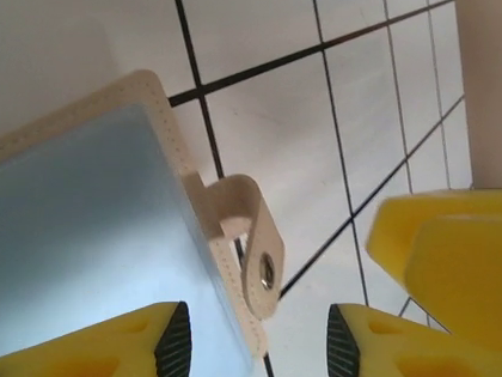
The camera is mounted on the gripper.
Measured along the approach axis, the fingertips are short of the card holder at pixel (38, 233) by 2.8 cm.
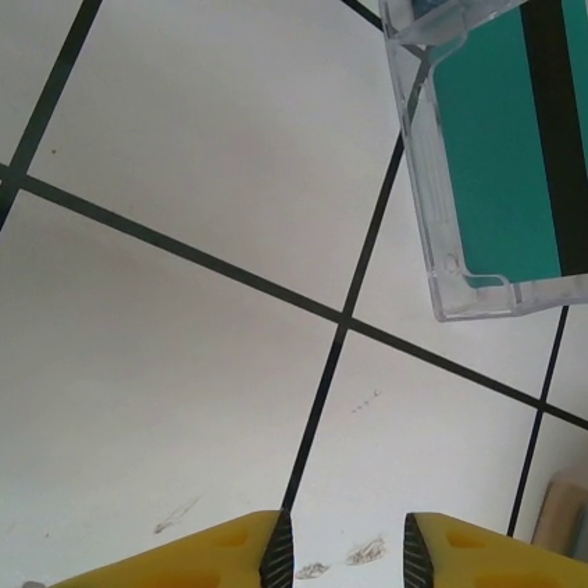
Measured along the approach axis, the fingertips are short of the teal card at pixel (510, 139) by 10.7 cm.
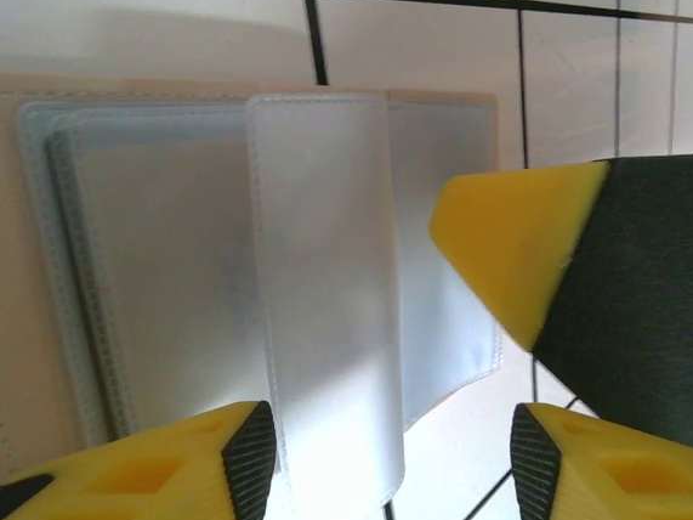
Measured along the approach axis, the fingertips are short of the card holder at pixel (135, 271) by 1.0 cm.
